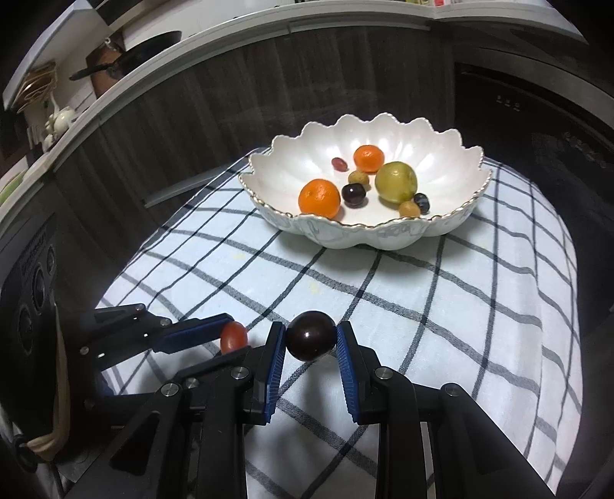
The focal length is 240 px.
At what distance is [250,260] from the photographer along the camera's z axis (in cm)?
24.9

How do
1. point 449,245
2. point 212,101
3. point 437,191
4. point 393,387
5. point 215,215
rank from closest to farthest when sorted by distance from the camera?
point 393,387, point 449,245, point 437,191, point 215,215, point 212,101

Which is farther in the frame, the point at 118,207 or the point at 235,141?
the point at 118,207

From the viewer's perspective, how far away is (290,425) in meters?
0.132

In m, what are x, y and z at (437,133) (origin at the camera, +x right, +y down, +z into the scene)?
(0.180, -0.185, 0.262)

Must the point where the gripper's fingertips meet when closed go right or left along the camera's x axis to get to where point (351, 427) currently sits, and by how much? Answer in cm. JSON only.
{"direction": "right", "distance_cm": 2.5}

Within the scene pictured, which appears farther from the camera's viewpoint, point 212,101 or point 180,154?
point 180,154

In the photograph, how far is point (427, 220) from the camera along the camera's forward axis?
0.151m

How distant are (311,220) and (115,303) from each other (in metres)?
0.297

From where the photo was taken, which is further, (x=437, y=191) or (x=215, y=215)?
(x=215, y=215)

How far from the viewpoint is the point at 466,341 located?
0.464 feet

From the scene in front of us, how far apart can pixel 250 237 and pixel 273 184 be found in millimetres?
76

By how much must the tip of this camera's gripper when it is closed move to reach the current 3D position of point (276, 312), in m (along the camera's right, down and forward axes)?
(-0.029, 0.005, 0.069)

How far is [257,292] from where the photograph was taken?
0.218 metres

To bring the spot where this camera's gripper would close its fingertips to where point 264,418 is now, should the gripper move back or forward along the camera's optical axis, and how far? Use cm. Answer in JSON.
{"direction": "back", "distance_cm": 6.5}

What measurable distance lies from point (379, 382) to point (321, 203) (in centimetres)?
18.9

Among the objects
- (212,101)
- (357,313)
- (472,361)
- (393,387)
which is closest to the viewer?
(393,387)

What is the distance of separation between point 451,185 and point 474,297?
0.147m

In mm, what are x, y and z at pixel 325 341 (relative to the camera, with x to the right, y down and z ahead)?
(8, 38, 111)

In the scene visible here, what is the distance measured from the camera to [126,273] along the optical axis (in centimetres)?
28.0

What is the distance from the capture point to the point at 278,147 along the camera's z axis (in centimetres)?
31.2

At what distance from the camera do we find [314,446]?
0.391ft

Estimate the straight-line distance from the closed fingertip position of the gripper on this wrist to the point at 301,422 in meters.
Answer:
0.069

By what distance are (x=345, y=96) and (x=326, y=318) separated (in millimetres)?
577

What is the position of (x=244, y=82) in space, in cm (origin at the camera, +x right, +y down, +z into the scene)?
(-15.7, -43.4, 42.7)

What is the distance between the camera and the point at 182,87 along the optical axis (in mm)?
402

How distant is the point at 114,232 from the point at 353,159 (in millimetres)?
911
